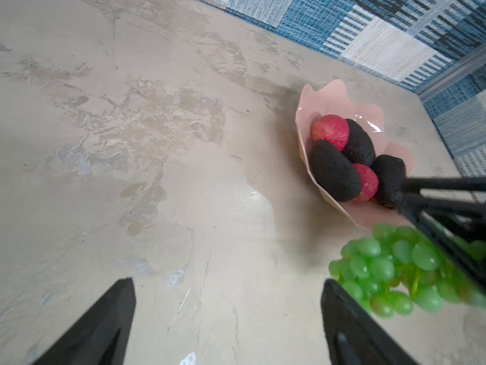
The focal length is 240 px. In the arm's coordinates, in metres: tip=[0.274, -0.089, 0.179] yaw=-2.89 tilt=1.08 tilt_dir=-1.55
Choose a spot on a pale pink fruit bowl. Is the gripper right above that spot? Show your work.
Pale pink fruit bowl: at (326, 101)
Where the gripper would land: (152, 310)
Gap right in the picture ~ 0.236 m
Gap up in the picture ~ 0.284 m
Picture right, in the arm's axes = (cos(yaw), sin(yaw)) = (cos(-2.89), sin(-2.89)) = (-0.969, -0.249)
Picture up, in the arm's axes = (-sin(yaw), cos(yaw)) = (0.249, -0.969)
Move = gap right * picture right + gap up * picture up = 0.236 * (-0.969, -0.249) + 0.284 * (0.249, -0.969) = (-0.158, -0.334) m
Target = tip + move = (0.274, -0.089) + (-0.158, -0.334) = (0.116, -0.423) m
Length of the move = sqrt((-0.158)**2 + (-0.334)**2) = 0.369 m
Lined up (within 0.02 m)? 0.369 >= 0.02, so no
